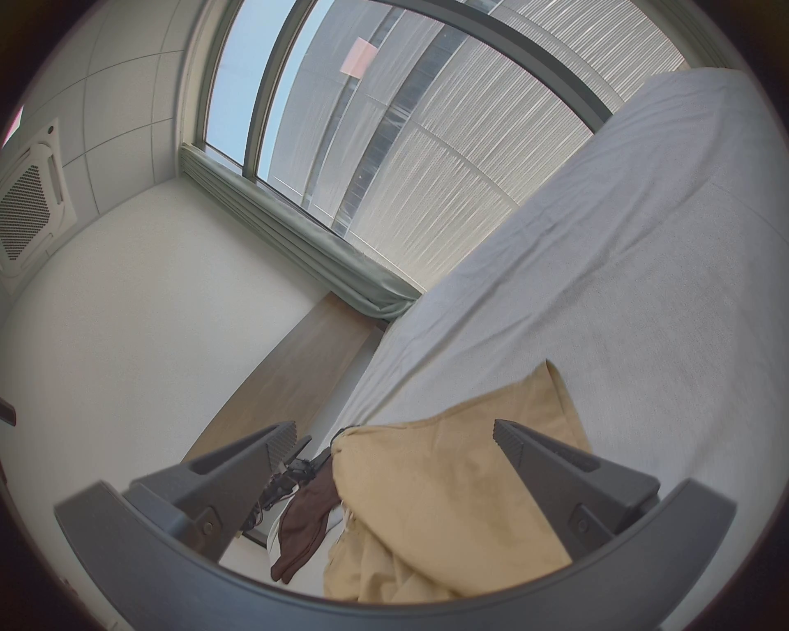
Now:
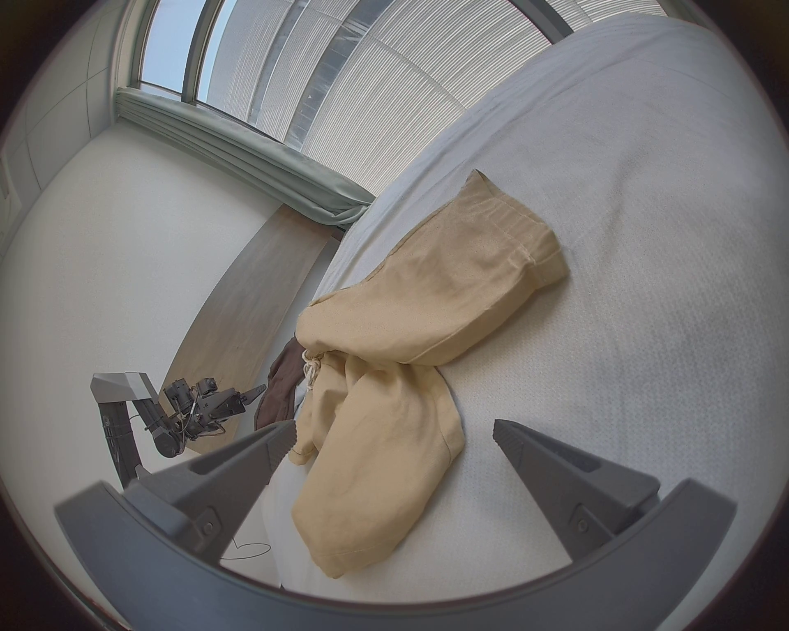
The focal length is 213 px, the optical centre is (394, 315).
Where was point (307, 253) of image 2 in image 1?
[349, 343]
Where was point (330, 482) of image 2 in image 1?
out of view
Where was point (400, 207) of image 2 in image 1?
[451, 340]
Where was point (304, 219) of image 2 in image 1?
[349, 308]
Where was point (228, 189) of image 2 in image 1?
[280, 270]
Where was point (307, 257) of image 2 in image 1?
[349, 348]
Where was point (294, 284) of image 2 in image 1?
[334, 375]
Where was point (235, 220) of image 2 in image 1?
[283, 302]
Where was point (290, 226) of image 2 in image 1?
[336, 314]
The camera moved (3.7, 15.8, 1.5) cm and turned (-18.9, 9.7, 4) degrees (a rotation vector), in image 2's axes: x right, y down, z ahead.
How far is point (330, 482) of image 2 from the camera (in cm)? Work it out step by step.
Match in image 1: out of view, so can't triangulate
Depth: about 13.0 cm
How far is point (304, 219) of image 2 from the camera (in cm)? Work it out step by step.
Match in image 1: (349, 308)
Lens distortion: too large to triangulate
Depth: about 125.7 cm
